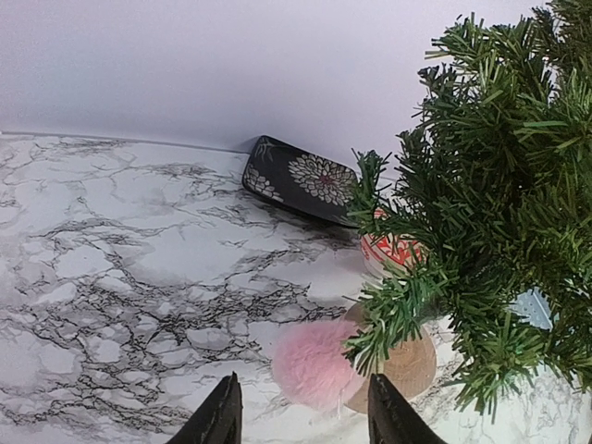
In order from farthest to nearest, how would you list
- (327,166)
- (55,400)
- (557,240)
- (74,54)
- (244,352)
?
(327,166), (74,54), (244,352), (55,400), (557,240)

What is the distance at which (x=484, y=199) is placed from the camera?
0.557ft

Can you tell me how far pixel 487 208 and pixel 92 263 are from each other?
0.332m

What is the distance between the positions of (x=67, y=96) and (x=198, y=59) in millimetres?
218

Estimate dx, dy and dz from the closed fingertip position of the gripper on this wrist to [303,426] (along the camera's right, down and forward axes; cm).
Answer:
(0.1, 11.3, 13.3)

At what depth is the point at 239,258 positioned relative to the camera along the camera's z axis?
342 mm

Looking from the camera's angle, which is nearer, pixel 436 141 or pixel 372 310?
pixel 372 310

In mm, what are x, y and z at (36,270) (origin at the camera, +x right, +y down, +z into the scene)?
(-251, 40, 219)

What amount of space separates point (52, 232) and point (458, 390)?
0.492 metres

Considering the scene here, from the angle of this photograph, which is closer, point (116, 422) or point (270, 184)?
point (116, 422)

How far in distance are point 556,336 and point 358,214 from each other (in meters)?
0.151

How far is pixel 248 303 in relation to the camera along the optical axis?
303 millimetres

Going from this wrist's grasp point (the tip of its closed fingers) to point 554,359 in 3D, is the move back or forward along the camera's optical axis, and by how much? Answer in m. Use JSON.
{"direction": "forward", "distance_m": 0.024}

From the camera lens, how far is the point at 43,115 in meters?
0.357

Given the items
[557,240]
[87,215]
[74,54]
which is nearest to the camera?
[557,240]

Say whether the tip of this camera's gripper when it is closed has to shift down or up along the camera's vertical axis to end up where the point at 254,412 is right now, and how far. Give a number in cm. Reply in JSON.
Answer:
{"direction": "down", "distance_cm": 9.6}

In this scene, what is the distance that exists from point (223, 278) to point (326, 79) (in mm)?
393

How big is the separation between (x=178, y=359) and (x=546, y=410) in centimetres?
52.4

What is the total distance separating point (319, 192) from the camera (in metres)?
0.505

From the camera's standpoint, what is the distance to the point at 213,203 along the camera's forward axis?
394 millimetres

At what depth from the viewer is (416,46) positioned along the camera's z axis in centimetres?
51.3

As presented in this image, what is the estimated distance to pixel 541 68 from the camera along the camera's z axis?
0.125 m

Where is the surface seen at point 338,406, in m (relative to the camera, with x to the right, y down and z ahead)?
(0.032, 0.159, 0.247)

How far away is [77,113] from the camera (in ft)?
1.260

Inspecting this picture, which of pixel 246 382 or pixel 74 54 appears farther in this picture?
pixel 74 54

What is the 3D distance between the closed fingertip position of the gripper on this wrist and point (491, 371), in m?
0.096

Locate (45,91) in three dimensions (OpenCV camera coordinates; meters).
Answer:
(-0.393, -0.210, 0.335)
